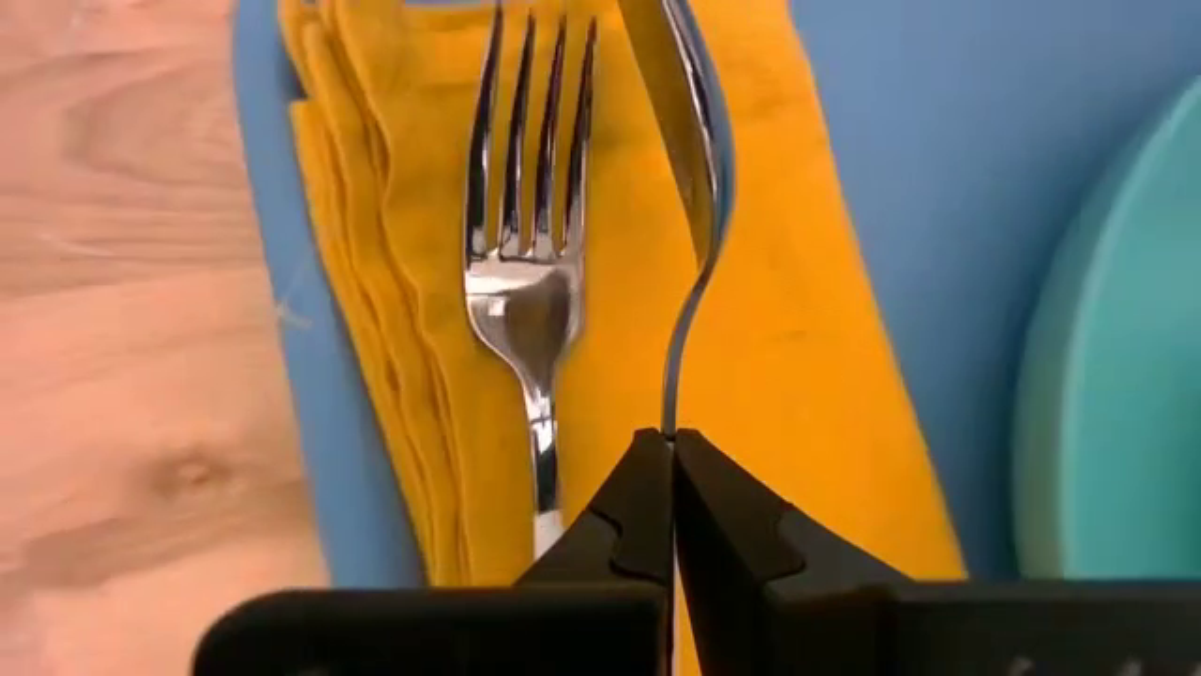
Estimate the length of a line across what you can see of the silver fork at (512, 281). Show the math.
Physical size ~ 2.3 cm
Edge pixels: (464, 279), (581, 284)
Size in pixels = sqrt((581 - 464)**2 + (284 - 279)**2) = 117 px
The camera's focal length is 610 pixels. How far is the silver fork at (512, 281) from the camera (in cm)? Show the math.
Distance from the camera = focal length * physical size / size in pixels = 610 * 2.3 / 117 = 12.0 cm
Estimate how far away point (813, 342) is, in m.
0.141
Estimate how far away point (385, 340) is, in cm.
12.4
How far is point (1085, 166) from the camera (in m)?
0.171
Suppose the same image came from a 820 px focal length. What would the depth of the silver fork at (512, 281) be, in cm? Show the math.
Distance from the camera = focal length * physical size / size in pixels = 820 * 2.3 / 117 = 16.1 cm
